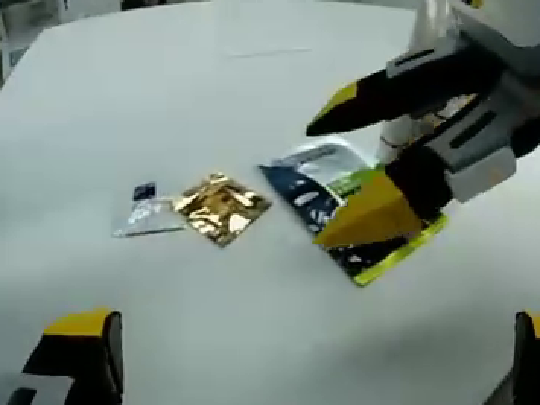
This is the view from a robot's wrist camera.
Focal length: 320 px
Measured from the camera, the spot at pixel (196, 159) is 31.5 cm away.
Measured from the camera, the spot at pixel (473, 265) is 23.3 cm away.
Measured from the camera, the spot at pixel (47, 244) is 22.5 cm away.
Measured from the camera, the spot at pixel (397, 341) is 18.9 cm away.
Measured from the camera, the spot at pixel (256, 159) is 31.9 cm away.
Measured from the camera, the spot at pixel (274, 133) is 35.4 cm away.
